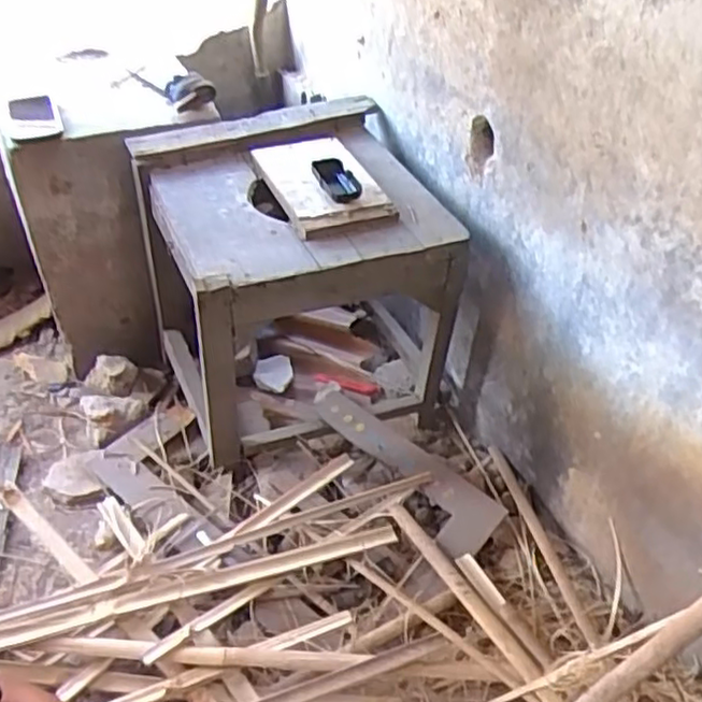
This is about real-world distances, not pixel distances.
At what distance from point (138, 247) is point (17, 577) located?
22.53 inches

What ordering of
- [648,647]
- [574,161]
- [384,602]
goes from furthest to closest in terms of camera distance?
[384,602] → [574,161] → [648,647]

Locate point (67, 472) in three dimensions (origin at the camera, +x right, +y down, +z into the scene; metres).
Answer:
(-0.476, 0.204, 1.233)

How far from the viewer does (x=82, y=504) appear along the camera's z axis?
118.2cm

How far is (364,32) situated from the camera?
4.662 ft

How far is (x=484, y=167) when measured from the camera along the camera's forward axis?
1.120 m

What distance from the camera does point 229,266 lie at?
1.037m

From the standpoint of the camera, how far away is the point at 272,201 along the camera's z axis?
3.801 feet

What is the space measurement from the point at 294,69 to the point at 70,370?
2.576ft

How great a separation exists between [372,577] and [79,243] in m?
0.776

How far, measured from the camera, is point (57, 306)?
1.400 m

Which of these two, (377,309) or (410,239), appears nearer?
(410,239)

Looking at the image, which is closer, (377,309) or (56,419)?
(56,419)

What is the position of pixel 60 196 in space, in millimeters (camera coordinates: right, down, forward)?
(-498, -265, 1259)

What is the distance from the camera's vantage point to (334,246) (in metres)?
1.073

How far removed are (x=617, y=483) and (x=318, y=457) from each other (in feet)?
1.668

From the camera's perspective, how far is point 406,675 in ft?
3.179

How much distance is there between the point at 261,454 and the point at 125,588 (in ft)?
1.072

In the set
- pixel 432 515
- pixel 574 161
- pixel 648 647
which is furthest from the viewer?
pixel 432 515

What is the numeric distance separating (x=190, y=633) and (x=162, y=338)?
58.3cm

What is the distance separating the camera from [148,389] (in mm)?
1422

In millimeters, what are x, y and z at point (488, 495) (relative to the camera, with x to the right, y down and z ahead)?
(225, 235, 1198)

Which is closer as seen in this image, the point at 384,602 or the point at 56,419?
the point at 384,602
